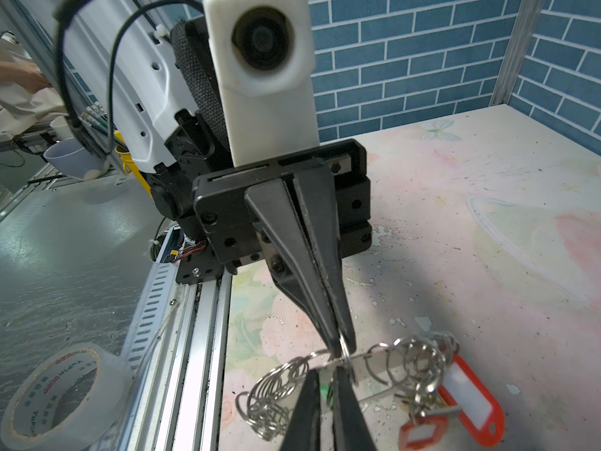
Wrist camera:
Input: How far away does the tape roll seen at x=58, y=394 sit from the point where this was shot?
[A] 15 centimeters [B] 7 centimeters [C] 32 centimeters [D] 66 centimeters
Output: C
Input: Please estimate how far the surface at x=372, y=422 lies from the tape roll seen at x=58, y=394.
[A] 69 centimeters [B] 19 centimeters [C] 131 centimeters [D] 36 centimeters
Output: D
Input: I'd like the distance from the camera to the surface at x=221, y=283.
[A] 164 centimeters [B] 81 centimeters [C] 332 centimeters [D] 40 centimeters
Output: D
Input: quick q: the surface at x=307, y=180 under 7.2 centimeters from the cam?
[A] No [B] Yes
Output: A
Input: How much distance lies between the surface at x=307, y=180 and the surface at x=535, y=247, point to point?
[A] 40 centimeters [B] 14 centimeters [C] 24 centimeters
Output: A
